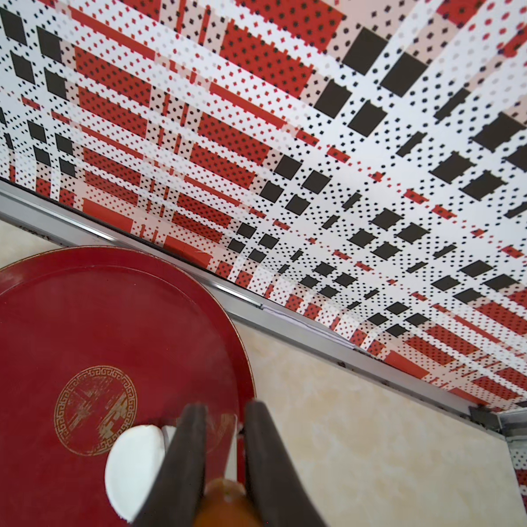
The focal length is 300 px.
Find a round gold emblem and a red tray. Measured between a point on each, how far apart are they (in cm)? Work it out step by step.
Round gold emblem: at (97, 399), depth ≈ 27.5 cm
Red tray: at (77, 348), depth ≈ 29.0 cm
Gap across the image ≈ 4.8 cm
Depth gap = 29.0 − 27.5 = 1.5 cm
Straight-line distance = √(gap across the image² + depth gap²) = √(4.8² + 1.5²) = 5.0 cm
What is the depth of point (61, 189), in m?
0.379
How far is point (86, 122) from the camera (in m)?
0.297
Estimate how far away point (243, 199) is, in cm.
32.1
